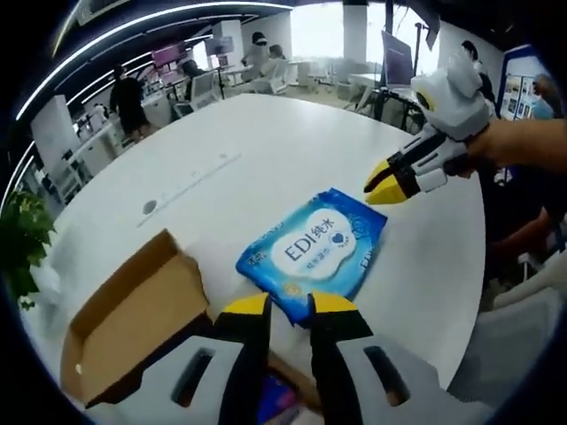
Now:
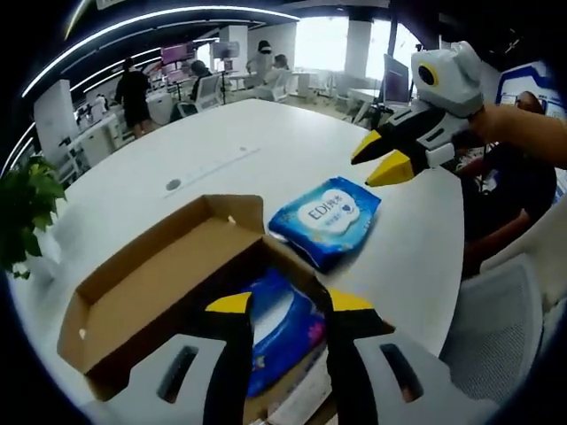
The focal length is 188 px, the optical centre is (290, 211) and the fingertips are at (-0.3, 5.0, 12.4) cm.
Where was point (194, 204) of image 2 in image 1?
[156, 241]
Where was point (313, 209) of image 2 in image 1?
[291, 244]
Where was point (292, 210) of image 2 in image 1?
[264, 247]
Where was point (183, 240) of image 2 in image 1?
[151, 282]
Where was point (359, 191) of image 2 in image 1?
[357, 209]
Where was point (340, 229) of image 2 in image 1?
[327, 273]
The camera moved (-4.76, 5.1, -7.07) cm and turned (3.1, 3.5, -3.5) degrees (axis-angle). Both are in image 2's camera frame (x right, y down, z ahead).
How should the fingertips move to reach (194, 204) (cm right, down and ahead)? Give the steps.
Same point in image 1: (156, 241)
Lens distortion: too large to triangulate
Depth ≈ 26.8 cm
Right of the camera ≈ -15.1 cm
Down from the camera ≈ -1.1 cm
Offset = (right, down, depth) - fingertips = (-15.1, -1.1, 26.8) - (-0.3, 5.0, 12.4) = (-14.8, -6.1, 14.4) cm
Is that point where the fingertips would close? no
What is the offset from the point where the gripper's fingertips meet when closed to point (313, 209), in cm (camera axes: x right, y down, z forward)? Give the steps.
Same point in image 1: (291, 244)
Lens distortion: small
Corrected for the turn = (291, 244) rotated by (-3.1, -3.5, 3.5) degrees = (277, 254)
Parallax in y = 254 - 209 = 45 px
Pixels from centre = 254 - 211 = 43 px
Depth = (focal length * move down - pixels from centre * move ahead) / parallax = (188 * 5.1 - 43 * (-7.07)) / 45 = (958.8 - (-304.01)) / 45 = 1262.81 / 45 = 28.1 cm
Right of the camera = (x - centre x) * depth / focal length = (313 - 290) * 28.1 / 188 = 3.4 cm
Down from the camera = (y - centre y) * depth / focal length = (209 - 211) * 28.1 / 188 = -0.3 cm
Offset = (right, down, depth) - fingertips = (3.4, -0.3, 28.1) - (-0.3, 5.0, 12.4) = (3.7, -5.3, 15.7) cm
Is that point where the fingertips would close? no
